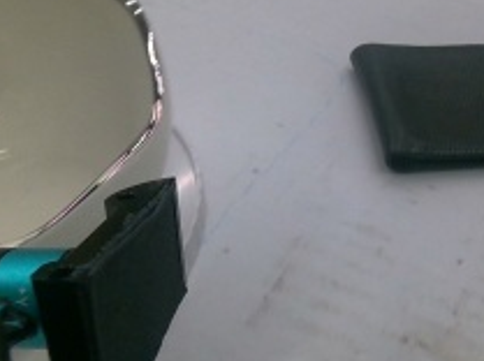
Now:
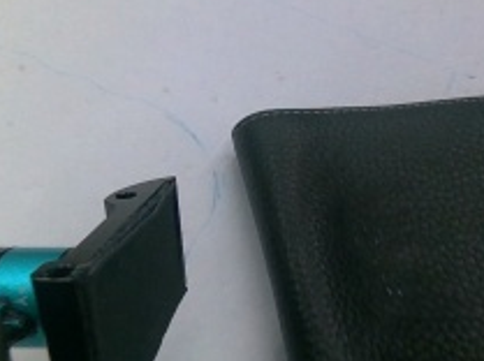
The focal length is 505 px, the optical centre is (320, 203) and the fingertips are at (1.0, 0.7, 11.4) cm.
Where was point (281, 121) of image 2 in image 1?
[377, 50]
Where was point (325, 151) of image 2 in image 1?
[397, 63]
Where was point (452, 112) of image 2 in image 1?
[465, 54]
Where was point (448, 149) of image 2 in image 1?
[463, 72]
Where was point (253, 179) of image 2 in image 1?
[364, 80]
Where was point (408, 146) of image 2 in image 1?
[440, 66]
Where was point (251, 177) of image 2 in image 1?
[363, 79]
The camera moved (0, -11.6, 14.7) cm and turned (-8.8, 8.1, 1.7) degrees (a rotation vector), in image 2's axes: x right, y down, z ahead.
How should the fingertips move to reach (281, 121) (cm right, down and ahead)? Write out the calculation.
In image 1: (377, 50)
Lens distortion: small
Without the rotation = (377, 50) rotated by (8.8, -8.1, -1.7) degrees = (301, -39)
Parallax in y = -39 - 121 = -160 px
Pixels from centre = -39 - 203 = -242 px
Depth = (focal length * move down - pixels from centre * move ahead) / parallax = (505 * (-11.6) - (-242) * 14.7) / (-160) = (-5858 - (-3557.4)) / (-160) = -2300.6 / (-160) = 14.4 cm
Right of the camera = (x - centre x) * depth / focal length = (281 - 320) * 14.4 / 505 = -1.1 cm
Down from the camera = (y - centre y) * depth / focal length = (121 - 203) * 14.4 / 505 = -2.3 cm
Offset = (right, down, depth) - fingertips = (-1.1, -2.3, 14.4) - (1.0, 0.7, 11.4) = (-2.1, -3.0, 3.0) cm
Between the fingers? no
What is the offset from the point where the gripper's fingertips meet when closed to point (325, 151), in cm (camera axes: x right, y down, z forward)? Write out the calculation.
In image 1: (397, 63)
Lens distortion: small
Without the rotation = (397, 63) rotated by (8.8, -8.1, -1.7) degrees = (322, -24)
Parallax in y = -24 - 151 = -175 px
Pixels from centre = -24 - 203 = -227 px
Depth = (focal length * move down - pixels from centre * move ahead) / parallax = (505 * (-11.6) - (-227) * 14.7) / (-175) = (-5858 - (-3336.9)) / (-175) = -2521.1 / (-175) = 14.4 cm
Right of the camera = (x - centre x) * depth / focal length = (325 - 320) * 14.4 / 505 = 0.1 cm
Down from the camera = (y - centre y) * depth / focal length = (151 - 203) * 14.4 / 505 = -1.5 cm
Offset = (right, down, depth) - fingertips = (0.1, -1.5, 14.4) - (1.0, 0.7, 11.4) = (-0.9, -2.2, 3.0) cm
Between the fingers? no
